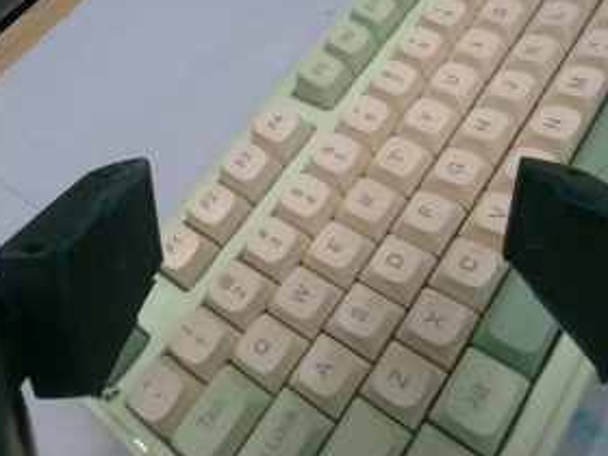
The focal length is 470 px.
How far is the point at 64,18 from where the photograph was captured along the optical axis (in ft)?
1.116

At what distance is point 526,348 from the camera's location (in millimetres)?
121

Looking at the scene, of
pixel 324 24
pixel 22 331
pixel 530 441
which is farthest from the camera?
pixel 324 24

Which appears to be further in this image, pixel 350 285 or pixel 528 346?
pixel 350 285

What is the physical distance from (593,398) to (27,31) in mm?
442

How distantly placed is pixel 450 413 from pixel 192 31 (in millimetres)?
258

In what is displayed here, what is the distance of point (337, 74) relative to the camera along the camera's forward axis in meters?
0.177

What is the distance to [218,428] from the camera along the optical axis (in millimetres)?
131

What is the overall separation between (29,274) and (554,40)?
17.7 cm

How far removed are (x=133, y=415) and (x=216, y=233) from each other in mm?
62

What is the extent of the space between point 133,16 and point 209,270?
0.764ft

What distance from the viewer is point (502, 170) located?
0.147 m

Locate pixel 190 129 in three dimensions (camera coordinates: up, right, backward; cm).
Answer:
(5.1, -5.9, -24.2)

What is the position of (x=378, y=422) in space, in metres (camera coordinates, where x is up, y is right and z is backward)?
(-0.050, 0.019, -0.121)

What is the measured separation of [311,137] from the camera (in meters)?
0.176

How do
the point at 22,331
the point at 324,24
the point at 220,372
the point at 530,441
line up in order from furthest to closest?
the point at 324,24 > the point at 220,372 > the point at 530,441 > the point at 22,331

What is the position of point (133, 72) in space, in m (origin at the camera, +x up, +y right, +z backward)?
(0.093, -0.102, -0.281)

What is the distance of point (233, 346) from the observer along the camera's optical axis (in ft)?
0.475

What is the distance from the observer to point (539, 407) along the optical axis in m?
0.120

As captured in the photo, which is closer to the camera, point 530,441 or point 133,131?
point 530,441

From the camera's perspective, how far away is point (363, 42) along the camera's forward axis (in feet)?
0.597

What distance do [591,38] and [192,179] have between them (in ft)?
0.563

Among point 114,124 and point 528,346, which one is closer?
point 528,346
